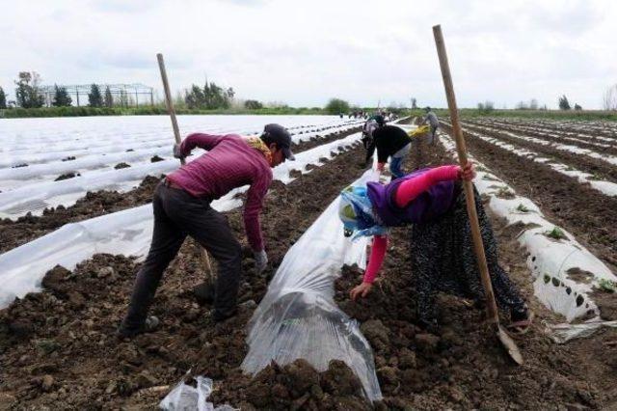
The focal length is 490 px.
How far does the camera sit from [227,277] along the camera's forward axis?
297 cm

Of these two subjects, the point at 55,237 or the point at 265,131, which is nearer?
the point at 265,131

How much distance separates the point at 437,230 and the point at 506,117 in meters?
54.6

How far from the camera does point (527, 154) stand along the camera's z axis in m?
11.9

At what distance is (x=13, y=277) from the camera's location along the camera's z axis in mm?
3709

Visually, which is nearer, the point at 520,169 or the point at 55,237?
the point at 55,237

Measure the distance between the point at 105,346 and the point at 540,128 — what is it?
2456 centimetres

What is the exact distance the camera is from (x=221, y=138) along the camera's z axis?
320 cm

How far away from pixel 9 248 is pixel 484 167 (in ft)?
27.7

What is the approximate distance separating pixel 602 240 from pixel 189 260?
4.21 metres

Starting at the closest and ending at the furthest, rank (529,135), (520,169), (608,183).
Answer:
(608,183)
(520,169)
(529,135)

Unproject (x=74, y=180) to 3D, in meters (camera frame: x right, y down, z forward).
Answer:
(-3.26, -0.34, 6.83)

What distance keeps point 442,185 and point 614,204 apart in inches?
193

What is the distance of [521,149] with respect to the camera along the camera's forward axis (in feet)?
44.8

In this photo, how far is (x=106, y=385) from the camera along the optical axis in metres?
2.62

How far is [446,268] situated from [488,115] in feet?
207

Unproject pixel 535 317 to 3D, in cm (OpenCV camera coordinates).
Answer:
(158, 78, 340)

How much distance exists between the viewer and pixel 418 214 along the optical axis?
2779mm

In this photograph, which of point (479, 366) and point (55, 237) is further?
point (55, 237)

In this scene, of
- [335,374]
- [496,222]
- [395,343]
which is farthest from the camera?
[496,222]

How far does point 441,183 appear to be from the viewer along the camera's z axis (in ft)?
9.04

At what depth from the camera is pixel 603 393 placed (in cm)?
255

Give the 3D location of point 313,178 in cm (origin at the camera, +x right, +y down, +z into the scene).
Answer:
(10, -50, 884)
